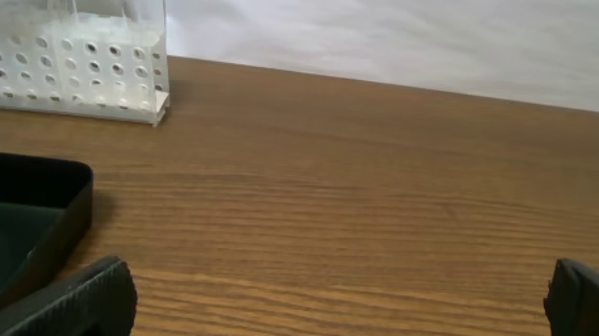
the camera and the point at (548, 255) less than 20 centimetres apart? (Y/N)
N
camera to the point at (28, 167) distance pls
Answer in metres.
0.331 metres
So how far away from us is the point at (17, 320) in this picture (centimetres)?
7.3 centimetres
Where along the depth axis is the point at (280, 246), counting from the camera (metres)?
0.340 metres
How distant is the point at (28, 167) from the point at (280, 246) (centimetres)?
19.3 centimetres
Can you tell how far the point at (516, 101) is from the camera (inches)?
24.5 inches
